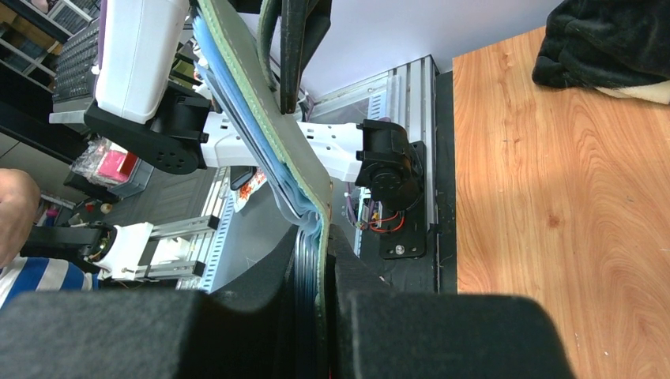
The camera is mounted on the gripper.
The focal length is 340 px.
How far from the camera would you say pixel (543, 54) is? 49.0 cm
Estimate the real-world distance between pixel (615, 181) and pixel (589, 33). 18.4 cm
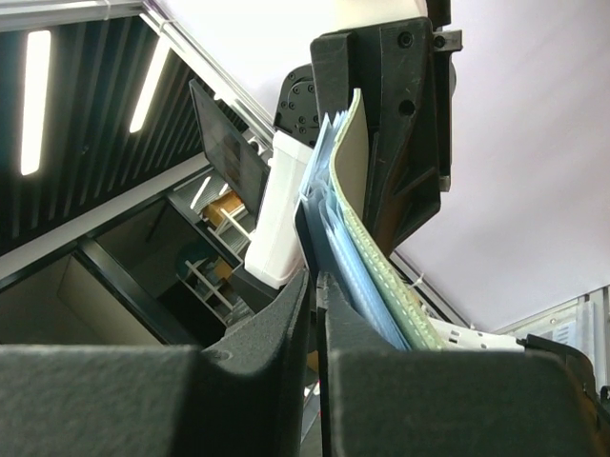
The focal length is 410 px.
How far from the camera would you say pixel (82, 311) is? 430.1 cm
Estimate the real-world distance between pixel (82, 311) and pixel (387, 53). 479.1 cm
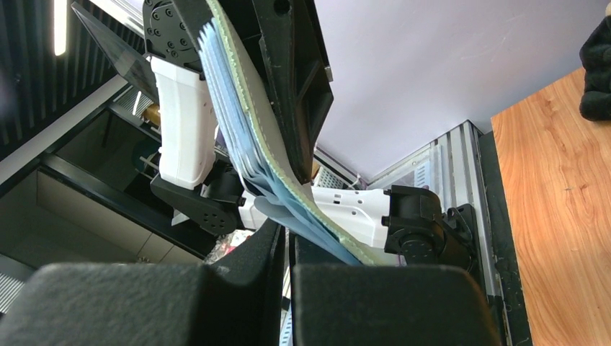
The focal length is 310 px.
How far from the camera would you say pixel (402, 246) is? 37.2 cm
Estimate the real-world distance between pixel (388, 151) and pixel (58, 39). 335.6 cm
